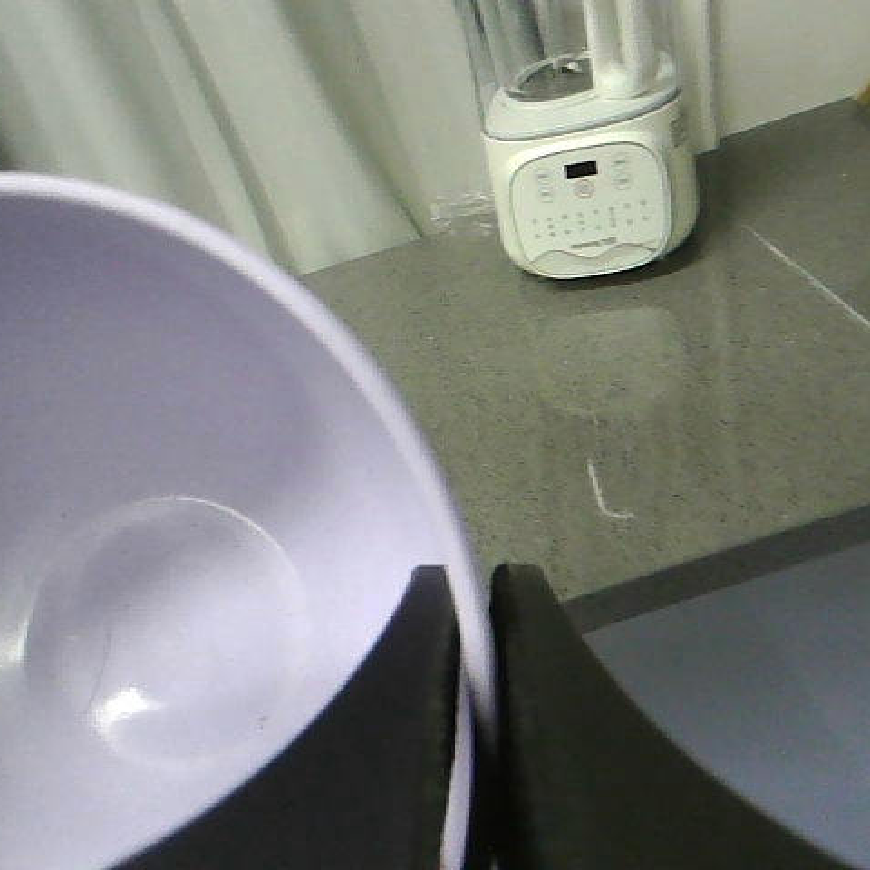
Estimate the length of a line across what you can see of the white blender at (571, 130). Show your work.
Physical size ≈ 18.1 cm
Edges: (486, 145), (683, 111)
Size in pixels = sqrt((683 - 486)^2 + (145 - 111)^2) = 200 px
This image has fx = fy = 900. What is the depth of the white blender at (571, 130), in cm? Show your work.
Depth = focal length * physical size / size in pixels = 900 * 18.1 / 200 = 81.5 cm
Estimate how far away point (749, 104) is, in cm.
110.3
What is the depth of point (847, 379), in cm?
70.1
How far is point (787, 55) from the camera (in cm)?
107.9
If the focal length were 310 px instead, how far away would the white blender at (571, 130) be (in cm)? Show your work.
Depth = focal length * physical size / size in pixels = 310 * 18.1 / 200 = 28.1 cm
